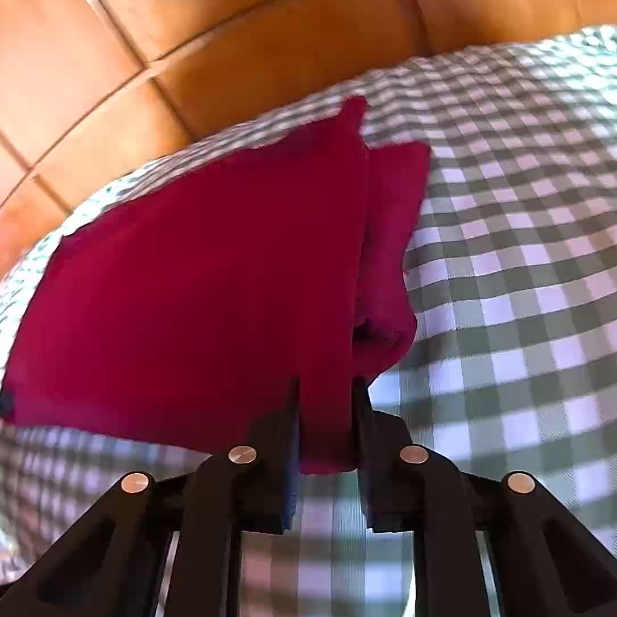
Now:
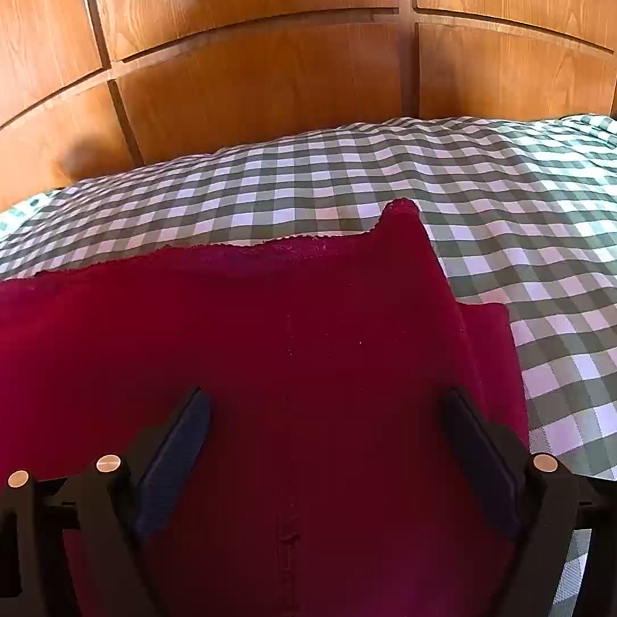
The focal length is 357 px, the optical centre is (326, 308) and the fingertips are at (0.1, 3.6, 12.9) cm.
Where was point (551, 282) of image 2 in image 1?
[522, 185]
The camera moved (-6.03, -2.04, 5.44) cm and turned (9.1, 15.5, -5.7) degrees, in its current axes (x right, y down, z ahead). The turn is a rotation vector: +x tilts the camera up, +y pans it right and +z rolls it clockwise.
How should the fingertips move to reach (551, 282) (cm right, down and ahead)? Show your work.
In image 1: (522, 185)
Lens distortion: large, but it mostly cancels out here
Corrected for the turn = (522, 185) rotated by (-9.1, -15.5, 5.7) degrees = (413, 268)
Parallax in x = 413 - 551 = -138 px
Pixels from centre = 413 - 326 = 87 px
Depth = (focal length * move right - pixels from centre * move ahead) / parallax = (357 * (-6.03) - 87 * 5.44) / (-138) = (-2152.71 - 473.28) / (-138) = -2625.99 / (-138) = 19.0 cm
Right of the camera ~ 14.1 cm
Down from the camera ~ -1.6 cm
From the fingertips = (right, down, depth) - fingertips = (14.1, -1.6, 19.0) - (0.1, 3.6, 12.9) = (14.0, -5.2, 6.1) cm
If I closed now, would that point be between the fingertips? no
